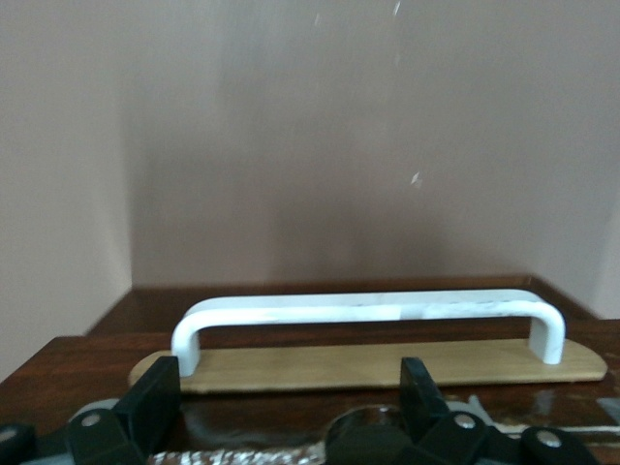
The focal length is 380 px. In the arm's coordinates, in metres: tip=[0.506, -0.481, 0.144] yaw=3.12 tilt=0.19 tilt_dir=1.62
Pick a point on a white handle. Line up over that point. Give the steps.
White handle: pixel (368, 310)
Going straight down, the gripper lands at: (289, 378)
Gap right in the picture: about 0.033 m
Gap up in the picture: about 0.033 m
Picture right, in the arm's axes = (cos(yaw), sin(yaw)) = (cos(3.12), sin(3.12)) = (-1.000, 0.022)
Picture up, in the arm's axes = (-sin(yaw), cos(yaw)) = (-0.022, -1.000)
Move = gap right * picture right + gap up * picture up = 0.033 * (-1.000, 0.022) + 0.033 * (-0.022, -1.000) = (-0.034, -0.032) m
Target = tip + move = (0.506, -0.481) + (-0.034, -0.032) = (0.472, -0.513) m
Distance to move = sqrt((-0.034)^2 + (-0.032)^2) = 0.047 m
Lined up already (within 0.02 m)? 0.047 >= 0.02, so no
